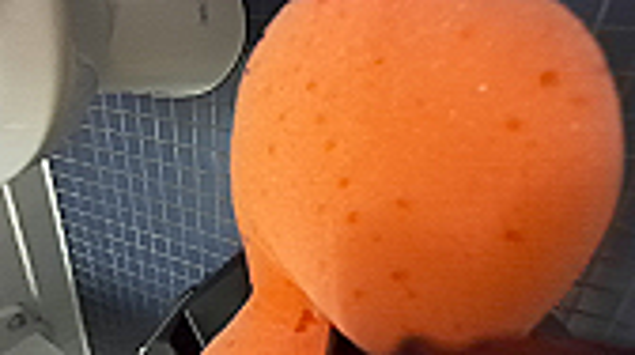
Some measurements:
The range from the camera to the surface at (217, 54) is 20.3 inches.
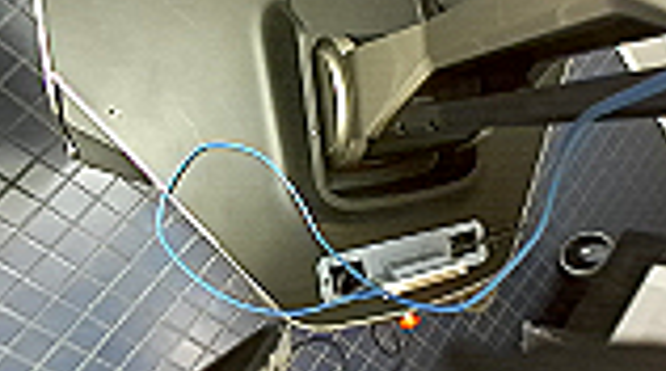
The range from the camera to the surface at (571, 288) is 41.5 inches.
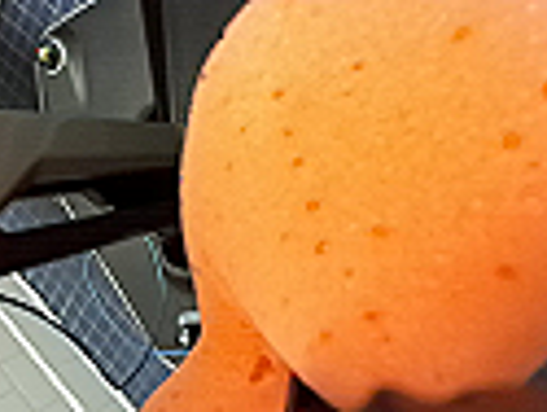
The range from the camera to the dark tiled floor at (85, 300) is 38.1 inches.
